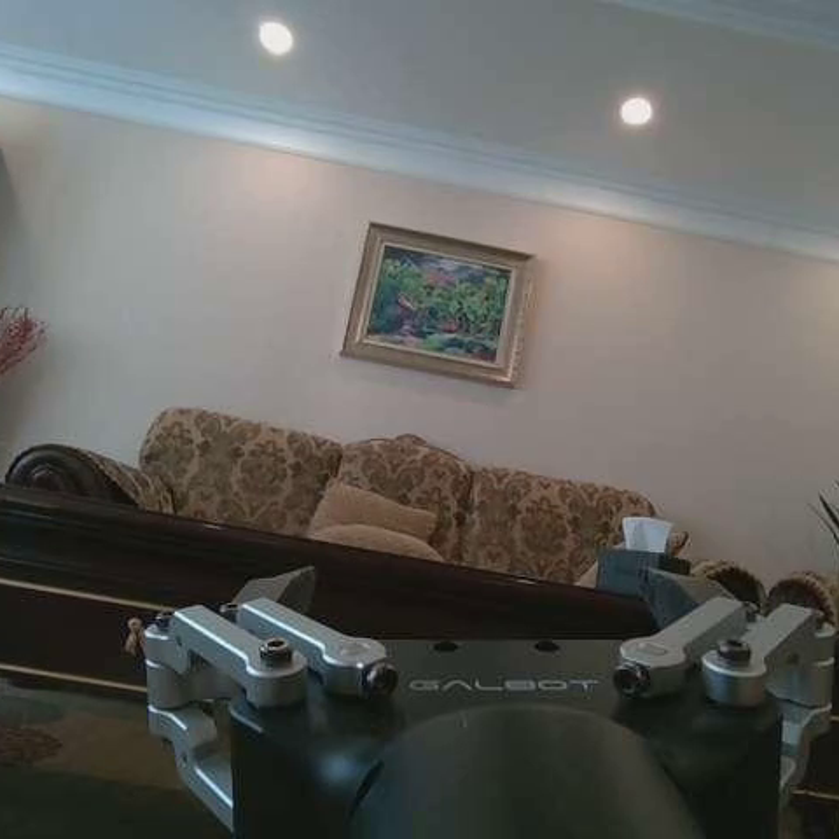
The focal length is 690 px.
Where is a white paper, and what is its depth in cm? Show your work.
Pixel: (647, 533)
Opposite edges: (624, 534), (668, 534)
Apparent size = 668 - 624 = 44 px
Physical size ~ 7.9 cm
Distance = focal length * physical size / apparent size = 690 * 7.9 / 44 = 123.9 cm
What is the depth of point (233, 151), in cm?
323.3
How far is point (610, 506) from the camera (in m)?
2.73
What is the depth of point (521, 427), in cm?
307.7
